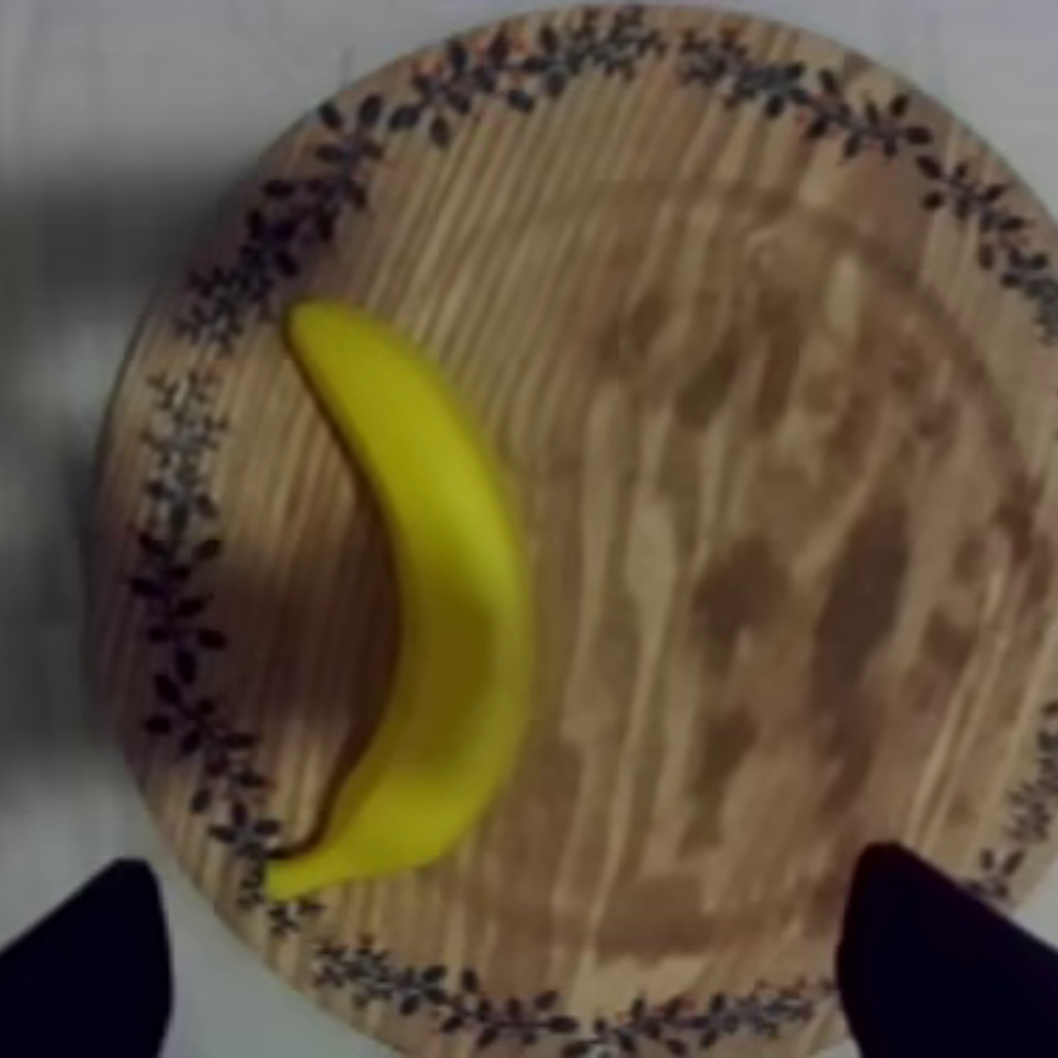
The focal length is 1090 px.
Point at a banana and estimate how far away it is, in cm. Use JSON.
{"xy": [434, 766], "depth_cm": 30.8}
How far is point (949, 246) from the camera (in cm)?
32.9
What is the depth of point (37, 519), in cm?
30.1
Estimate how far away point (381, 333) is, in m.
0.304
